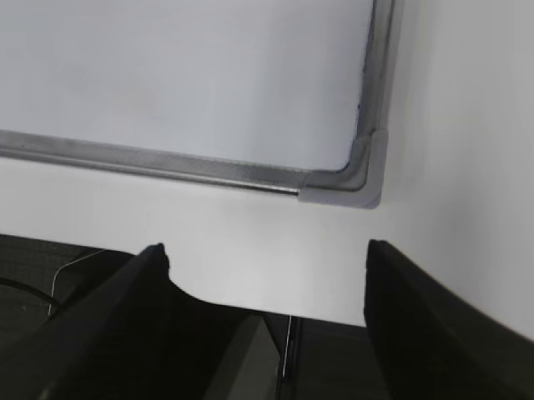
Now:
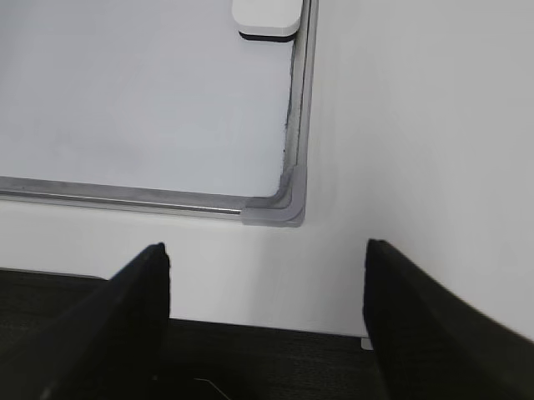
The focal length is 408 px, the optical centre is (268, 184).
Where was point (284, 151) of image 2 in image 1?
[359, 107]
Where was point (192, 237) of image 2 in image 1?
[237, 216]
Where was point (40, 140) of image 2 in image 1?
[34, 76]
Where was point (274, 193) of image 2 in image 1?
[342, 166]
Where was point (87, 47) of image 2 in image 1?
out of view
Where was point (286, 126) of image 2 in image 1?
[364, 70]
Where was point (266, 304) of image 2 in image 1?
[327, 302]
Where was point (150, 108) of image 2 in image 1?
[174, 32]
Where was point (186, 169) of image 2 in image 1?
[227, 127]
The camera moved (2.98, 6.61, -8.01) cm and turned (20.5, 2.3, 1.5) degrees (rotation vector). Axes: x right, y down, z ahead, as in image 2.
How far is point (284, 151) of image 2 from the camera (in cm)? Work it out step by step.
In image 1: (359, 107)
Lens distortion: small
With the camera's turn undone = (359, 107) rotated by (-20.5, -2.3, -1.5) degrees = (341, 252)
Disparity in y = 252 - 151 = 101 px
Pixels from centre = 252 - 184 = 68 px
Depth = (focal length * move down - pixels from centre * move ahead) / disparity = (408 * 6.61 - 68 * (-8.01)) / 101 = (2696.88 - (-544.68)) / 101 = 3241.56 / 101 = 32.1 cm
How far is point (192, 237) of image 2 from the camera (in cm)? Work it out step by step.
In image 1: (237, 216)
Lens distortion: small
With the camera's turn undone = (237, 216) rotated by (-20.5, -2.3, -1.5) degrees = (219, 376)
Disparity in y = 376 - 237 = 139 px
Pixels from centre = 376 - 184 = 192 px
Depth = (focal length * move down - pixels from centre * move ahead) / disparity = (408 * 6.61 - 192 * (-8.01)) / 139 = (2696.88 - (-1537.92)) / 139 = 4234.8 / 139 = 30.5 cm
